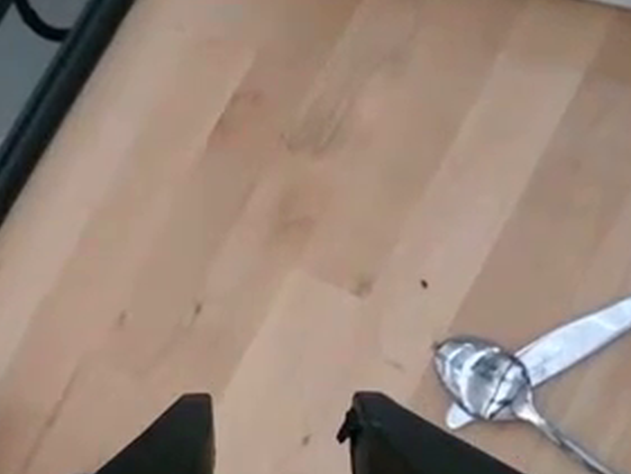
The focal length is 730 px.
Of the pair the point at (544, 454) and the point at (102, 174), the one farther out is the point at (102, 174).
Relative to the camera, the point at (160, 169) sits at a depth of 0.468 metres.
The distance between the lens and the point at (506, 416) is 0.366 metres.
